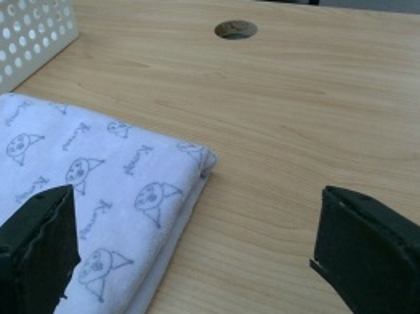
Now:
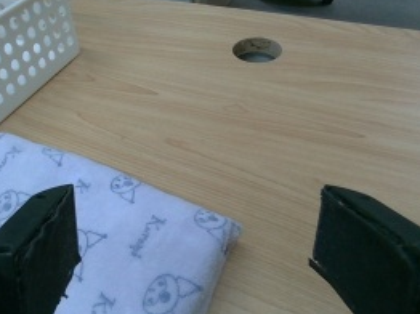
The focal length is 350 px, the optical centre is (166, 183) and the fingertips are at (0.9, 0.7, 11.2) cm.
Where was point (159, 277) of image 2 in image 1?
[147, 185]
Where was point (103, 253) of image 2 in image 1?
[102, 173]
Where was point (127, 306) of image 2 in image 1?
[122, 208]
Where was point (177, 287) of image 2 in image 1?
[162, 190]
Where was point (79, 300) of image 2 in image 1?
[83, 207]
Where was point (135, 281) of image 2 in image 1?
[128, 190]
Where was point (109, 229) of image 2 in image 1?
[107, 156]
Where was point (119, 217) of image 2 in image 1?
[116, 147]
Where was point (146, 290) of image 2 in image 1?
[137, 195]
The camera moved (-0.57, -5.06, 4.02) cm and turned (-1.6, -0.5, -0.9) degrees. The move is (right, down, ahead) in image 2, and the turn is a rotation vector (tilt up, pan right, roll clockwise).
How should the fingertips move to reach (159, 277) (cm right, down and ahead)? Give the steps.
In image 1: (147, 185)
Lens distortion: small
With the camera's turn undone = (147, 185) rotated by (1.6, 0.5, 0.9) degrees = (150, 175)
Disparity in y = 175 - 277 = -102 px
Pixels from centre = 175 - 183 = -8 px
Depth = (focal length × move down - pixels from centre × move ahead) / disparity = (350 × (-5.06) - (-8) × 4.02) / (-102) = (-1771 - (-32.16)) / (-102) = -1738.84 / (-102) = 17.0 cm
Right of the camera = (x - centre x) × depth / focal length = (159 - 166) × 17.0 / 350 = -0.3 cm
Down from the camera = (y - centre y) × depth / focal length = (277 - 183) × 17.0 / 350 = 4.6 cm
Offset = (right, down, depth) - fingertips = (-0.3, 4.6, 17.0) - (0.9, 0.7, 11.2) = (-1.2, 3.9, 5.8) cm
Between the fingers? no
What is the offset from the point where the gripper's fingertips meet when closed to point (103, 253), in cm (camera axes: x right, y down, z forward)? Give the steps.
In image 1: (102, 173)
Lens distortion: small
With the camera's turn undone = (102, 173) rotated by (1.6, 0.5, 0.9) degrees = (105, 162)
Disparity in y = 162 - 253 = -91 px
Pixels from centre = 162 - 183 = -21 px
Depth = (focal length × move down - pixels from centre × move ahead) / disparity = (350 × (-5.06) - (-21) × 4.02) / (-91) = (-1771 - (-84.42)) / (-91) = -1686.58 / (-91) = 18.5 cm
Right of the camera = (x - centre x) × depth / focal length = (103 - 166) × 18.5 / 350 = -3.3 cm
Down from the camera = (y - centre y) × depth / focal length = (253 - 183) × 18.5 / 350 = 3.7 cm
Offset = (right, down, depth) - fingertips = (-3.3, 3.7, 18.5) - (0.9, 0.7, 11.2) = (-4.2, 3.0, 7.3) cm
Between the fingers? no
